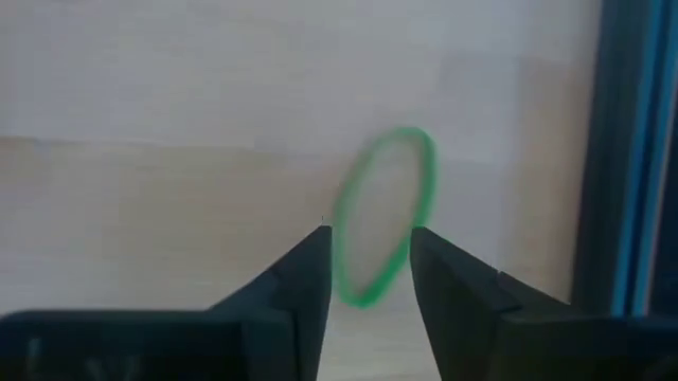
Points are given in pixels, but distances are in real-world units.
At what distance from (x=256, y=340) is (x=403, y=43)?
127 mm

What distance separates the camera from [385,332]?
0.470ft

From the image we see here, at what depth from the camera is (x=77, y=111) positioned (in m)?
0.109

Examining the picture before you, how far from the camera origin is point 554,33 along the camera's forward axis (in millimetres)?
149

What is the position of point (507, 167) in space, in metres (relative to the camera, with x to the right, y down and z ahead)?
(0.076, -0.010, 0.150)

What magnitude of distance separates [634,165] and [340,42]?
0.465ft

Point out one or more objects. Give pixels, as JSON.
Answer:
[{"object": "green band", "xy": [388, 213]}]

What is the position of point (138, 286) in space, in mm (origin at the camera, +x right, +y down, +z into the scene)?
(-69, 33, 118)

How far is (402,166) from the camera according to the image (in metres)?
0.138

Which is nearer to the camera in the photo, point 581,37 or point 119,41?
point 119,41

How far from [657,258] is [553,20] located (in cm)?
12.1

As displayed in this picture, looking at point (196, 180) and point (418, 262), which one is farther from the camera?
point (196, 180)

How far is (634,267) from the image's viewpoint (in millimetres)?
156

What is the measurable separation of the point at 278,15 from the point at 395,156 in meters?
0.068

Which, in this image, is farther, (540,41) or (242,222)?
(540,41)

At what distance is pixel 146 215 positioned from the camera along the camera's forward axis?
117 mm

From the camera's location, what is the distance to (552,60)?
0.151 metres

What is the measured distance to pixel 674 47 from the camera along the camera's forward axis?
0.484 ft
